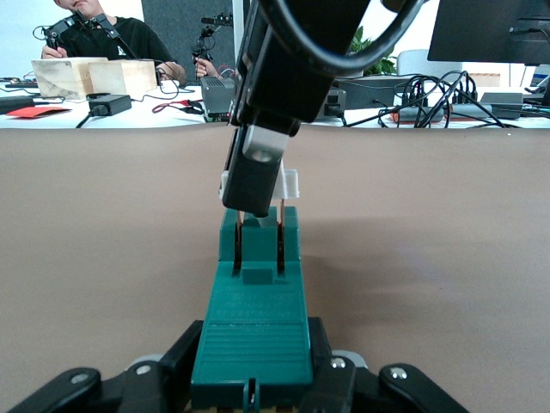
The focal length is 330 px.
Is the dark monitor at <490, 29> nearer than 1700 millimetres to the camera or not?
a) No b) Yes
b
Give me the depth of the white desk at <130, 116>.
a) 180 millimetres b) 1307 millimetres c) 348 millimetres d) 674 millimetres
d
Relative to the camera, is point <483, 393> farther off than point <527, 347>?
a) Yes b) No
b
Could you estimate how much farther point <295, 202> is from the camera than point <369, 263>?
a) 84 millimetres b) 41 millimetres
a
How much extra distance from the camera does point <35, 126> have compared with point <226, 250>?
a) 421 millimetres b) 699 millimetres
a
